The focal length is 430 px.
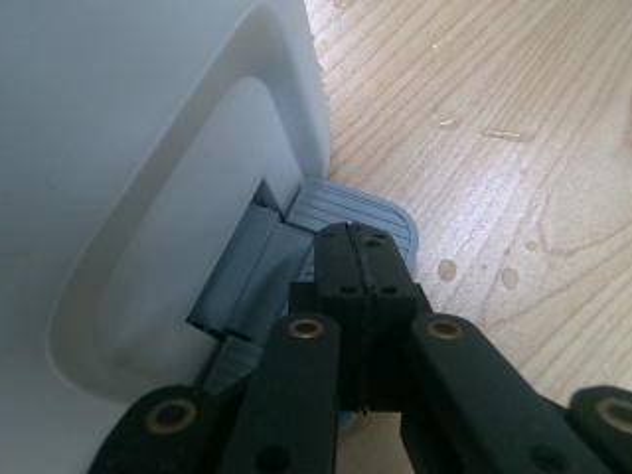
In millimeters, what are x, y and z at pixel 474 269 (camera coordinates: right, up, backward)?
(45, -9, -121)

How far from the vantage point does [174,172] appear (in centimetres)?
7.5

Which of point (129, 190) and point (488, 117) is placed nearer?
point (129, 190)

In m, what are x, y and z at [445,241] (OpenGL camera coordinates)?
(0.038, -0.001, -0.127)

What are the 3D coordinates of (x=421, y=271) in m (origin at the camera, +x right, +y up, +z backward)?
(0.030, -0.010, -0.124)

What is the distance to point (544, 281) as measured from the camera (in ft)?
0.38

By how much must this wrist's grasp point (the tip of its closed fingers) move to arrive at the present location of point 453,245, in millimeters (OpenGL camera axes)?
(33, 5, -12)

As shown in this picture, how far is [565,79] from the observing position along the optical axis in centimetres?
14.4

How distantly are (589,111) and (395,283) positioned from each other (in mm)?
103

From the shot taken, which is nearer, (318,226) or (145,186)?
(145,186)

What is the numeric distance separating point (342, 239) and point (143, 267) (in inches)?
1.63

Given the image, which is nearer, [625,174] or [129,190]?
[129,190]

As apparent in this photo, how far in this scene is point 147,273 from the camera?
7.9cm

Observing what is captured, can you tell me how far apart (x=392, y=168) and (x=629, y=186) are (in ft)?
0.22

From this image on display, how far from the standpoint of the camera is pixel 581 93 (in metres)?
0.14

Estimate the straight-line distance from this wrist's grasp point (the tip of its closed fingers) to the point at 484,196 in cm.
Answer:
5.1

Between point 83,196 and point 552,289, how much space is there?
4.43 inches

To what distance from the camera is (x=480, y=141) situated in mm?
140

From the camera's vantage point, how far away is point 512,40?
156 millimetres

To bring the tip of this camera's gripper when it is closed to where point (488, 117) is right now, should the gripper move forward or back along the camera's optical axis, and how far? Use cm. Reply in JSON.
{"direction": "forward", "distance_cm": 2.9}

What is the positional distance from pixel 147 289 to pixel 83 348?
0.049ft

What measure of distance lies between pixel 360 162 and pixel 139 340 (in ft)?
0.30

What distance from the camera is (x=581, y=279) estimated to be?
11.5cm

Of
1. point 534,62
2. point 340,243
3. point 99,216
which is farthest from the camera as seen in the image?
point 534,62

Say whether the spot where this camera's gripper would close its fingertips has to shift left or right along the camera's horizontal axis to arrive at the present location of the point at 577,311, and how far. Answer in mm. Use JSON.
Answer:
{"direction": "right", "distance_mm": 61}

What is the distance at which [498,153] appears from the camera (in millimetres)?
136

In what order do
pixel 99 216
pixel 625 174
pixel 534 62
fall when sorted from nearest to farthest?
pixel 99 216 → pixel 625 174 → pixel 534 62
